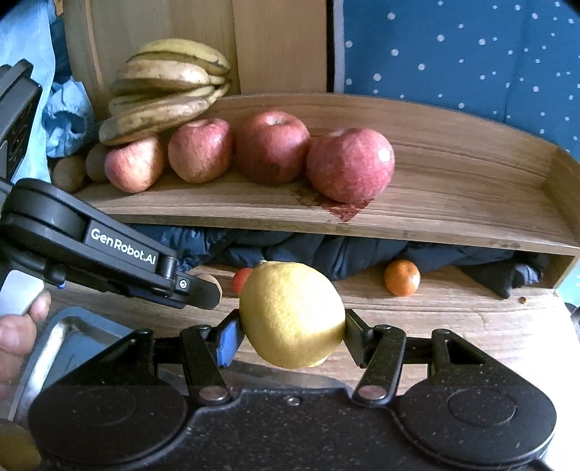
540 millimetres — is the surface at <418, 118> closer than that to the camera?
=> yep
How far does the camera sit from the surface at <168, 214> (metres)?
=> 0.217 metres
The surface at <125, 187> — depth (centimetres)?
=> 22.4 centimetres
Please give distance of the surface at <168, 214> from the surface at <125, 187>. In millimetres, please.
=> 65 millimetres
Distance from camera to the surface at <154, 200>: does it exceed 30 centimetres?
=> nope
